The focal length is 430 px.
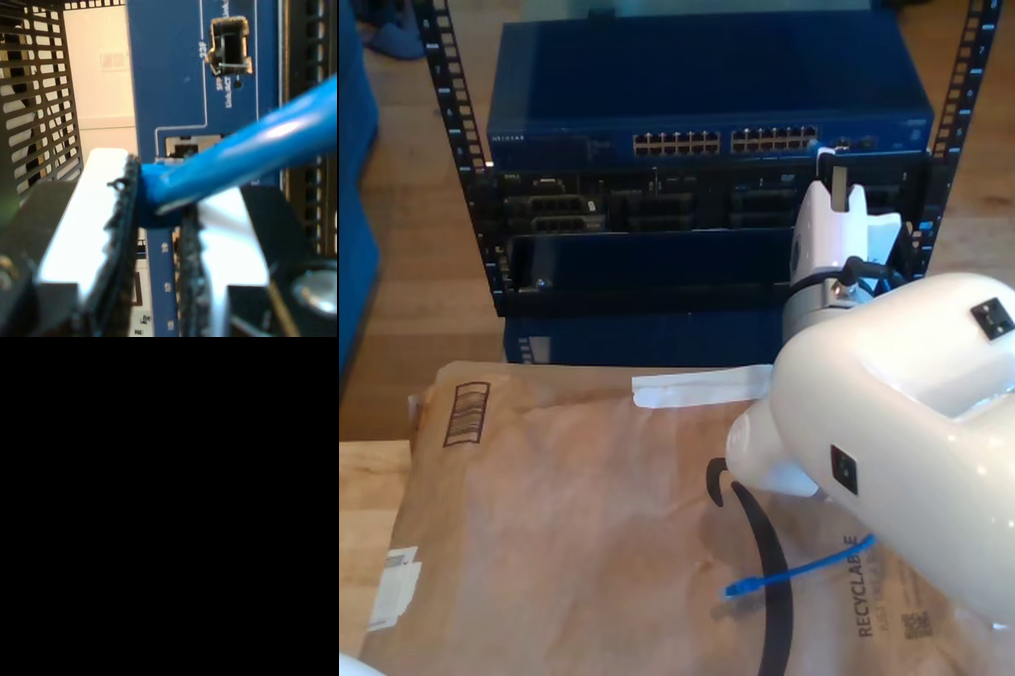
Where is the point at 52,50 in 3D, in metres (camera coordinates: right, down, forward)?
(-0.129, -0.132, 0.479)

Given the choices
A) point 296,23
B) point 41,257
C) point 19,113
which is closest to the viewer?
point 41,257

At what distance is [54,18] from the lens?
0.490 meters

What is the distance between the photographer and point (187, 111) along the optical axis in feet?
0.431

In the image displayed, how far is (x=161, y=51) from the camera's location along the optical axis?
0.419ft

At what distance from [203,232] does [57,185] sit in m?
0.034

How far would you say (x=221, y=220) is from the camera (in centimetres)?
8.1

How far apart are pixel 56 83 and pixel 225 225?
440mm

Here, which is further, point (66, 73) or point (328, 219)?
point (66, 73)

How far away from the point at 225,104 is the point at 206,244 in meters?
0.065

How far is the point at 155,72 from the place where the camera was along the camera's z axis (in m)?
0.129

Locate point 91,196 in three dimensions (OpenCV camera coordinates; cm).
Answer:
(-1.6, 0.6, 8.7)

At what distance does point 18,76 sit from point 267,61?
1.029 ft

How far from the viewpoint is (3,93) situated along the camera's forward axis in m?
0.360

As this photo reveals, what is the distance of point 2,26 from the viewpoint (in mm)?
360

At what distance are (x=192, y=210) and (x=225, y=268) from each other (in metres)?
0.018

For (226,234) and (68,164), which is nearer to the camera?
(226,234)

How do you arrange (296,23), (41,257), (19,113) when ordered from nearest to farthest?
(41,257) → (296,23) → (19,113)

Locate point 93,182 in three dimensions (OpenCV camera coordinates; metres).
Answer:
(-0.016, 0.003, 0.092)

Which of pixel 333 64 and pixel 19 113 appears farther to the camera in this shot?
pixel 19 113

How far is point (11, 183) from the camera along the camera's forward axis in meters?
0.373

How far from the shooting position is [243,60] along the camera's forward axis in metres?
0.125
